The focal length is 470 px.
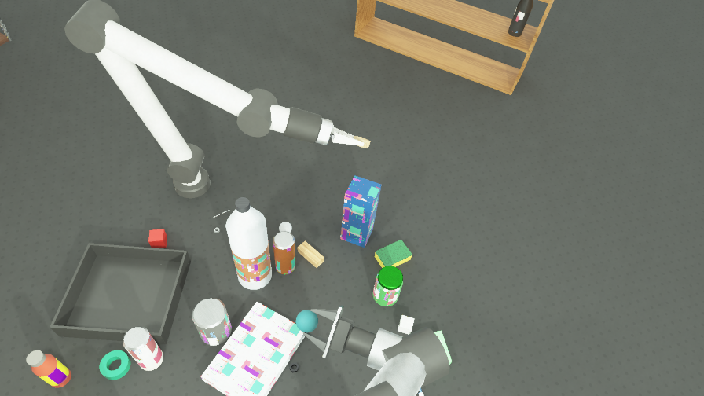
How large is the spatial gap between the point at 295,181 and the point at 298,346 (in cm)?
51.9

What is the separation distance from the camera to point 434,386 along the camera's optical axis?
43.40 inches

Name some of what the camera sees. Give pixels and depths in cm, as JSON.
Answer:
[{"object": "can", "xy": [284, 252], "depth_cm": 116.1}, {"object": "block", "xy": [310, 254], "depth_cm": 127.1}, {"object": "ball", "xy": [306, 320], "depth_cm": 82.7}, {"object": "bottle", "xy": [249, 245], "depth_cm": 105.4}]

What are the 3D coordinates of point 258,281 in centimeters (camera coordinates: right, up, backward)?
(-23.4, -21.1, -119.2)

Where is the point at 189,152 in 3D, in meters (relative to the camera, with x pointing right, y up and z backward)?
(-0.446, 0.126, -1.300)

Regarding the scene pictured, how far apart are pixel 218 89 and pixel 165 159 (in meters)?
0.503

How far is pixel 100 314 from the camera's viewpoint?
45.07 inches

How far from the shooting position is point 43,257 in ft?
4.037

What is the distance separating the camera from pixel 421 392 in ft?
3.549

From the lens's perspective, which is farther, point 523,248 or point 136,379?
point 523,248

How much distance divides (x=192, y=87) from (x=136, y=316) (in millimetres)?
566

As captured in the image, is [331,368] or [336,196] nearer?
[331,368]

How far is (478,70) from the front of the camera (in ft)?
6.095

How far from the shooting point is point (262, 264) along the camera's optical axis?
1143 millimetres

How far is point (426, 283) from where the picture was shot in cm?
126.7

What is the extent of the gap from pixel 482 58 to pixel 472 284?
1035mm

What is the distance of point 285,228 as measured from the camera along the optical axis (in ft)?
4.276
